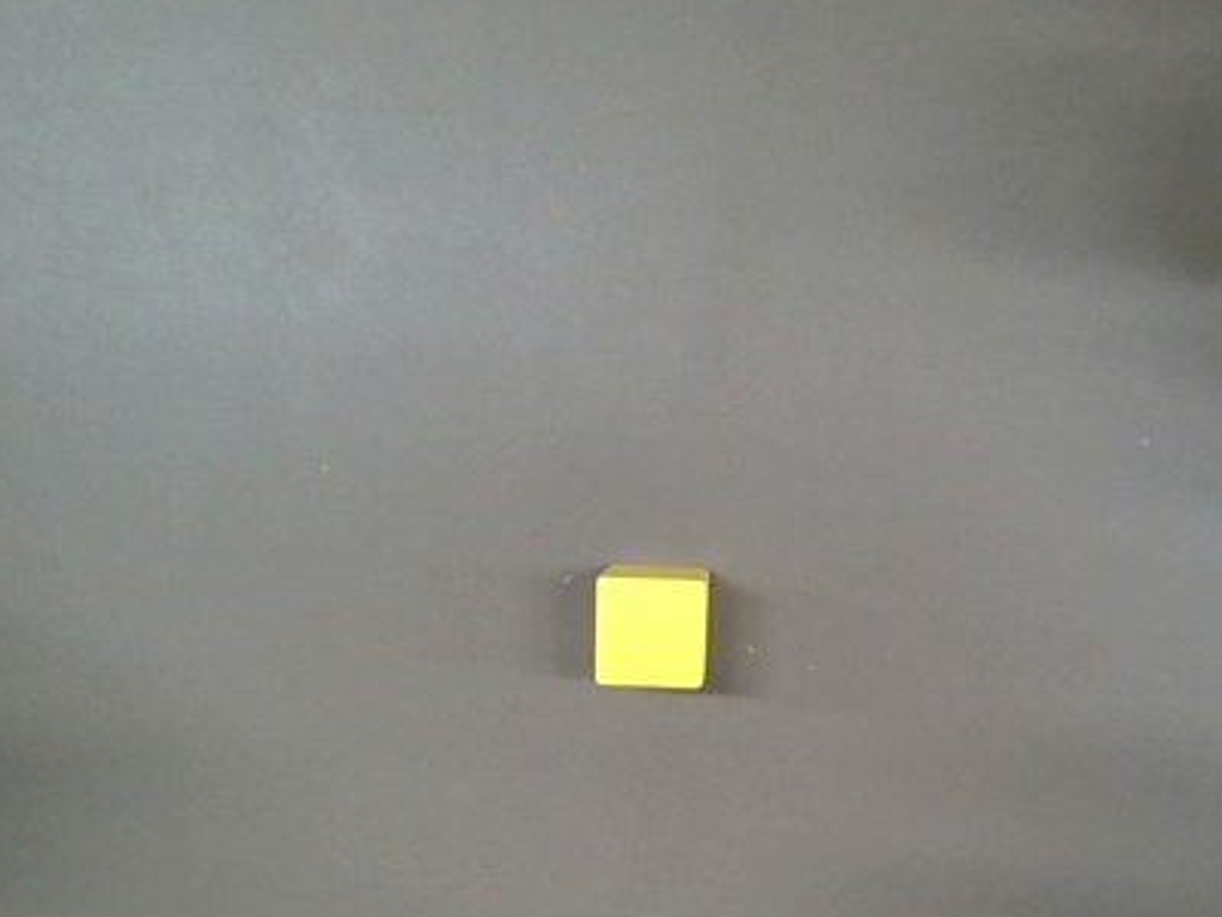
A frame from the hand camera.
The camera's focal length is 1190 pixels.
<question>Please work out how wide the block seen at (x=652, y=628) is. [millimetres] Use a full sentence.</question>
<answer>To grasp the block seen at (x=652, y=628), the gripper must open about 56 mm.</answer>
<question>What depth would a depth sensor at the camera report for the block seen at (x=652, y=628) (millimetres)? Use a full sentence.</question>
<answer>Judging by eye, the block seen at (x=652, y=628) is 556 mm from the camera.</answer>
